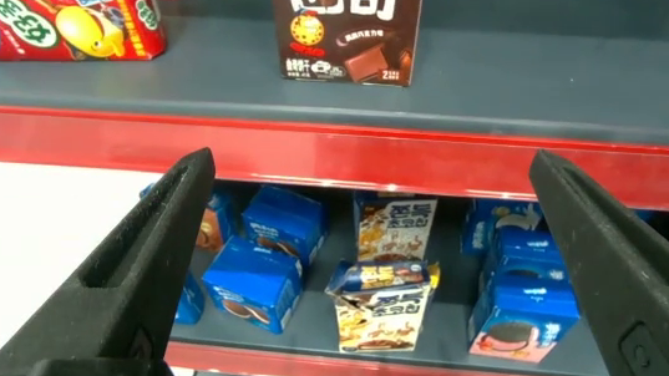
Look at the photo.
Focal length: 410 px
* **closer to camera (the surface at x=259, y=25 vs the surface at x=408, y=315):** The surface at x=259, y=25.
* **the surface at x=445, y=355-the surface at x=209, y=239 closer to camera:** The surface at x=445, y=355.
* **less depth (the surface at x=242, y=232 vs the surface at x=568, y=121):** The surface at x=568, y=121.
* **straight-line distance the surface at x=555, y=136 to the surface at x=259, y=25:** 9 in.
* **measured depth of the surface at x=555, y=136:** 10 in.
